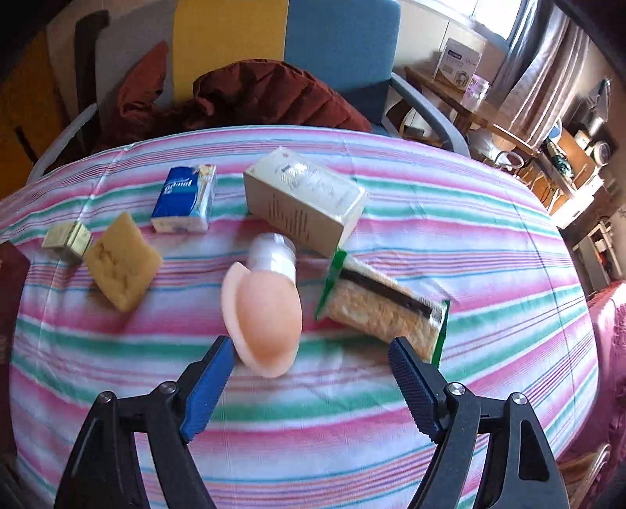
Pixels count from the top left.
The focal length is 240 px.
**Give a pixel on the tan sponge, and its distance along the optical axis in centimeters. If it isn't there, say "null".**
<121, 260>, 14.5 cm

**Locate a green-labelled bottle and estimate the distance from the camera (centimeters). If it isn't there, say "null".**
null

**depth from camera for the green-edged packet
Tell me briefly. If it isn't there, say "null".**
The green-edged packet is at a depth of 16.5 cm.

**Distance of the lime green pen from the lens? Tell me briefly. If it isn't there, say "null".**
null

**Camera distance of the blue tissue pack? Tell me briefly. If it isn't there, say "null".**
Relative to the camera, the blue tissue pack sits at a depth of 18.8 cm.

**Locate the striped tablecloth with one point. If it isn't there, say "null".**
<313, 411>

